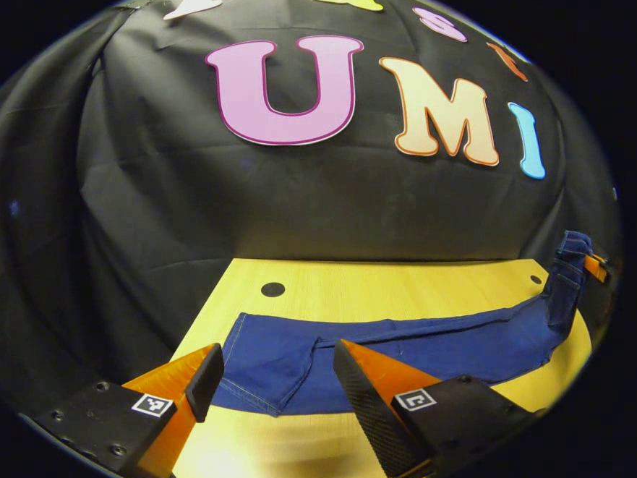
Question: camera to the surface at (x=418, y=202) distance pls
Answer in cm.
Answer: 51.7 cm

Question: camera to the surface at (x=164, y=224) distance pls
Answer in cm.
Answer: 50.5 cm

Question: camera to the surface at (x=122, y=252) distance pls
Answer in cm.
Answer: 51.2 cm

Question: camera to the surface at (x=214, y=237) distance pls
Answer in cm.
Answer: 54.8 cm

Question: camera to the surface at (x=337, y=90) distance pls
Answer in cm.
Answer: 36.4 cm

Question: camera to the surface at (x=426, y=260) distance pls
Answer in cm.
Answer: 61.9 cm

